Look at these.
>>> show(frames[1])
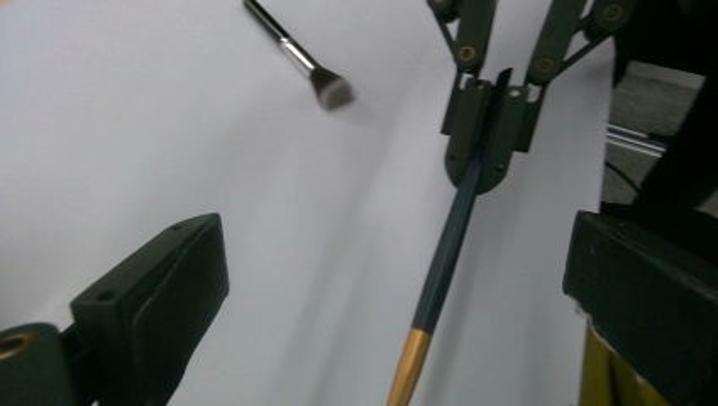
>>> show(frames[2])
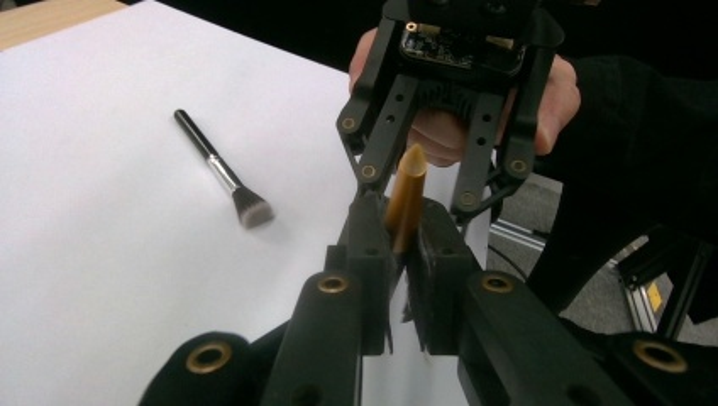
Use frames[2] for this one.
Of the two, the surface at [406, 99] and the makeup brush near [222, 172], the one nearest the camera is the surface at [406, 99].
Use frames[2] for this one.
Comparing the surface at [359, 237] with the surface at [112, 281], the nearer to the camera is the surface at [359, 237].
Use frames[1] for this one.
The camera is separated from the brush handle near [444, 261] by 12.0 centimetres.
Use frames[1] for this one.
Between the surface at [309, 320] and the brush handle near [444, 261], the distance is 9.5 centimetres.
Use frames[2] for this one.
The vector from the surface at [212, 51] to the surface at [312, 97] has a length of 13.8 centimetres.
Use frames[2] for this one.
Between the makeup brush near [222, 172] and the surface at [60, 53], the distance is 24.1 centimetres.
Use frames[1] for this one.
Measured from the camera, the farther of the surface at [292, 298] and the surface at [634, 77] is the surface at [634, 77].
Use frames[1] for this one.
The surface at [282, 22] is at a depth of 31.6 centimetres.
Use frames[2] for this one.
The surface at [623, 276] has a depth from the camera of 125.7 centimetres.
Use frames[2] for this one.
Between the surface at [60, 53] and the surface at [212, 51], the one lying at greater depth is the surface at [212, 51].
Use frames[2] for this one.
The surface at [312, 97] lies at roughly 42.4 centimetres from the camera.
